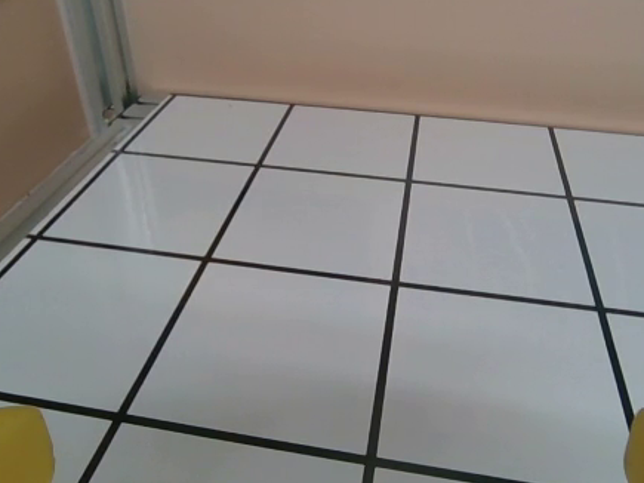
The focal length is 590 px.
- Out of the point at 354,477 and the point at 181,122, which is closer in?
= point at 354,477
- Give me the depth of the point at 356,279. (in cm)
= 29.9
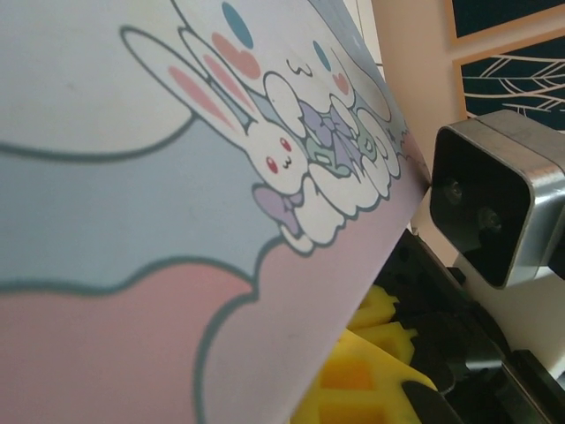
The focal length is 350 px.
- Out of the point at 527,187 and the point at 482,15, which is closer in?
= point at 527,187
- Give me the depth of the point at 549,49. (in cm)
= 51.2
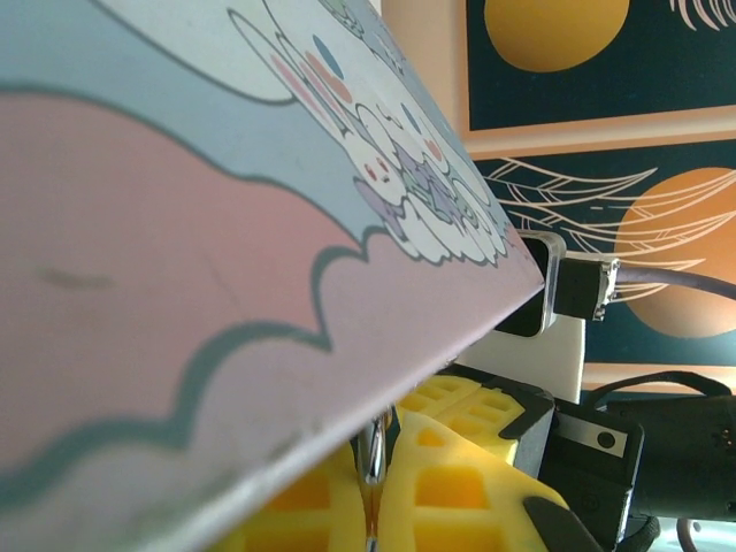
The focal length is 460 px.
- Out of the point at 725,306 and the point at 658,443, which is closer in?
= point at 658,443
- Give me the depth of the point at 566,411. (in cm)
= 18.4
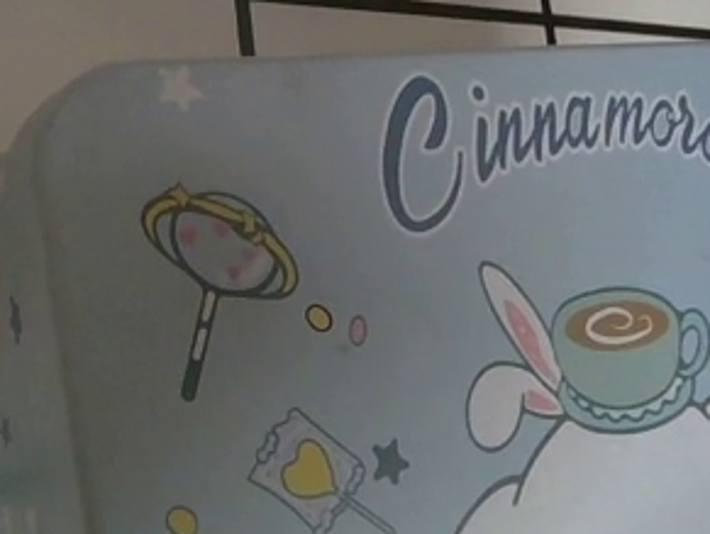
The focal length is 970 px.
- Give me the depth of the point at 474,488. (in cm)
= 14.0
